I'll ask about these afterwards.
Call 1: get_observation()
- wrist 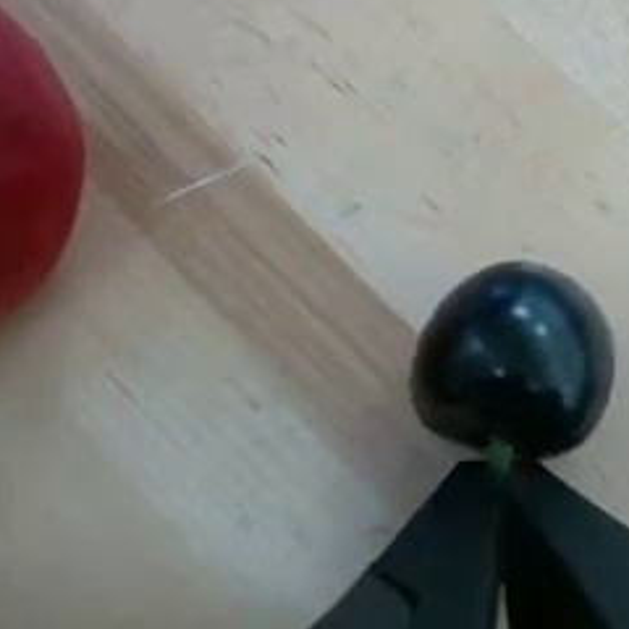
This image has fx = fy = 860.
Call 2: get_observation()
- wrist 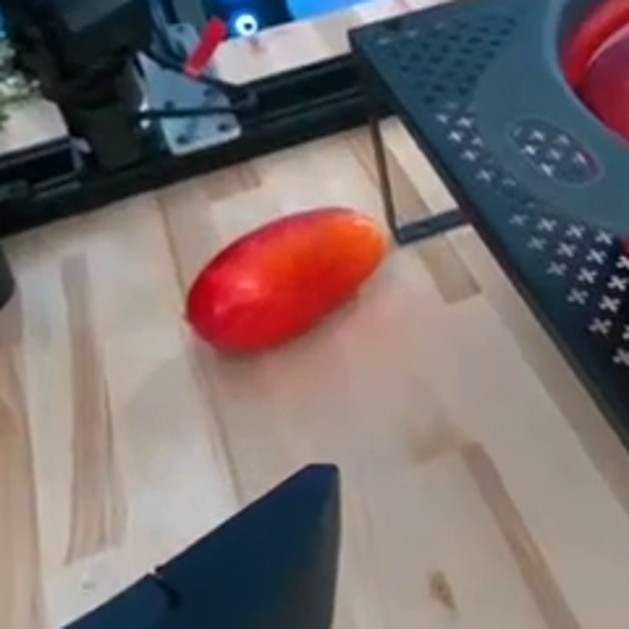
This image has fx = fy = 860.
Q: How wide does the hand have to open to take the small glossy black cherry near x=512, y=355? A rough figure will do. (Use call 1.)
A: 1 inch
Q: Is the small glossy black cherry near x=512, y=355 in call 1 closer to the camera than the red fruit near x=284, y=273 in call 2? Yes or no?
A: yes
